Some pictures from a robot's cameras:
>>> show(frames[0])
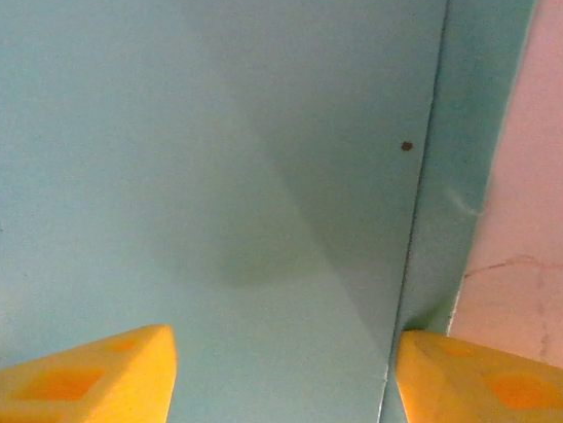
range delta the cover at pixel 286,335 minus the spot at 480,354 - 2.8 centimetres
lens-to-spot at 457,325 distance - 8.2 centimetres
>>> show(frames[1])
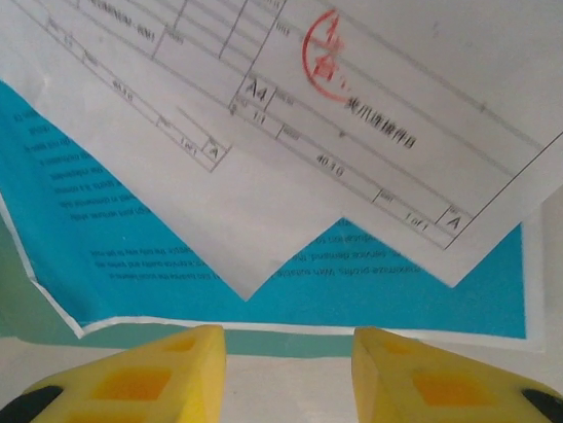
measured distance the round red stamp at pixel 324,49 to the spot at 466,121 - 4.3 centimetres
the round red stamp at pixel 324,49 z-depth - 10.9 centimetres
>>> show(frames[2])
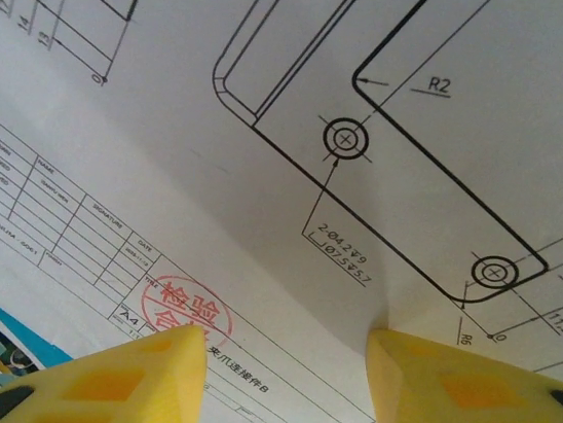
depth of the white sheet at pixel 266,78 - 7.6 centimetres
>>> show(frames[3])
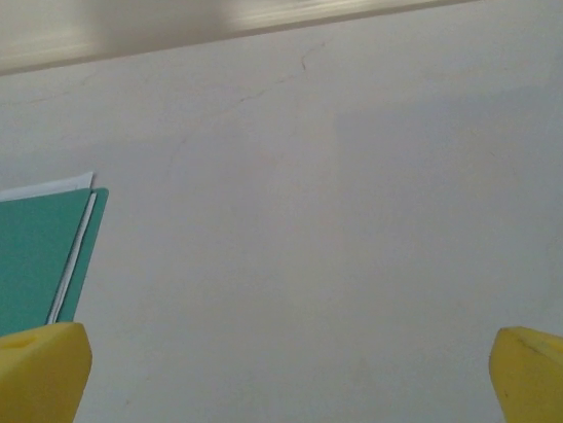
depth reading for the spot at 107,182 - 28.8 centimetres
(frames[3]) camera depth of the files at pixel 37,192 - 29.2 centimetres
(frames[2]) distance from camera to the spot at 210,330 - 11.3 centimetres
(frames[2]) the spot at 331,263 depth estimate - 9.4 centimetres
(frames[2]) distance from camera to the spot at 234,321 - 10.9 centimetres
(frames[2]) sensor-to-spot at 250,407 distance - 12.5 centimetres
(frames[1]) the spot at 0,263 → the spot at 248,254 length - 14.8 centimetres
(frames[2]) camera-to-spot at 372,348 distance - 9.0 centimetres
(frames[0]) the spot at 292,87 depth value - 7.1 centimetres
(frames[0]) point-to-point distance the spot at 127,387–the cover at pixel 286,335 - 4.4 centimetres
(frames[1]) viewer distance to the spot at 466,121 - 10.7 centimetres
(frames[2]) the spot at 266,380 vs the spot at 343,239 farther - the spot at 266,380
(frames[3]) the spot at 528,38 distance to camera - 33.4 centimetres
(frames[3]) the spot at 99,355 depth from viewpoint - 19.6 centimetres
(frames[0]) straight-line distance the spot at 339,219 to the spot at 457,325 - 3.2 centimetres
